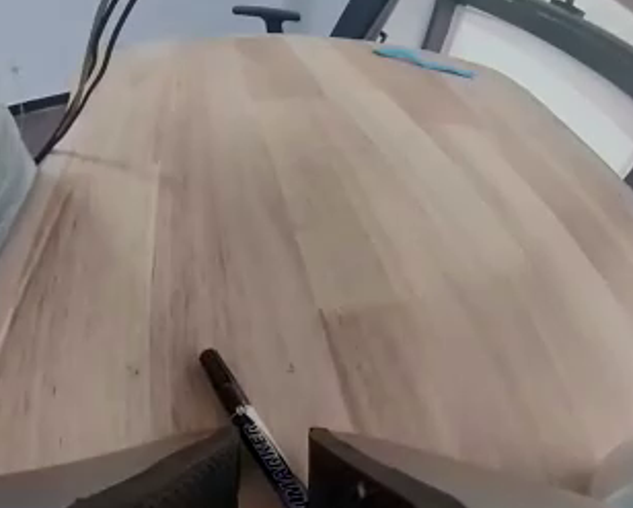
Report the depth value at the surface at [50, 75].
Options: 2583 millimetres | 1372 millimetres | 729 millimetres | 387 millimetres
1372 millimetres
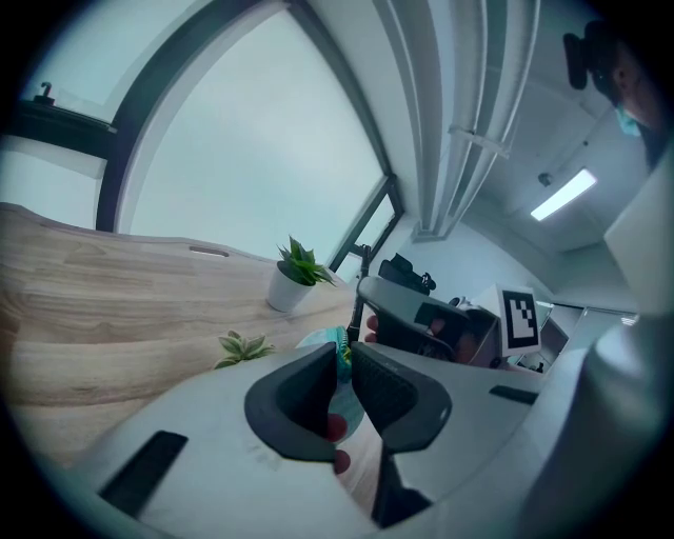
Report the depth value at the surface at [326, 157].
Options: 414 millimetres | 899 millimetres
899 millimetres
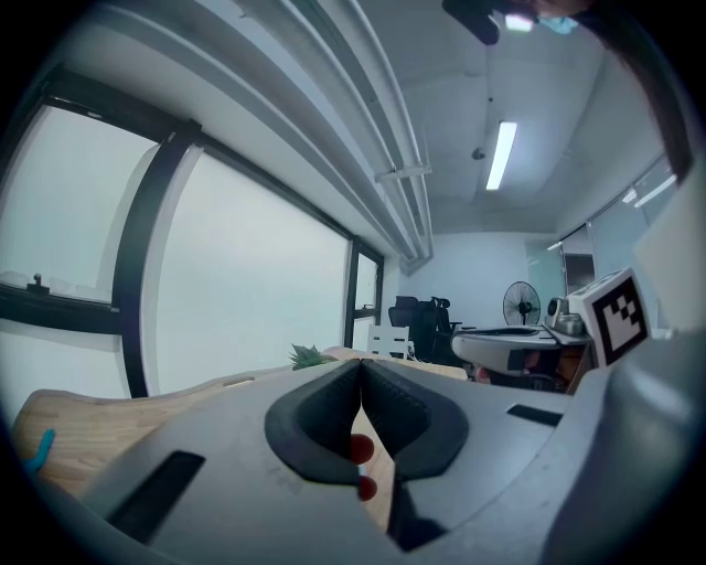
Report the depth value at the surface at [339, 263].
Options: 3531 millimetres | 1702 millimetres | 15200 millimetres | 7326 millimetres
1702 millimetres
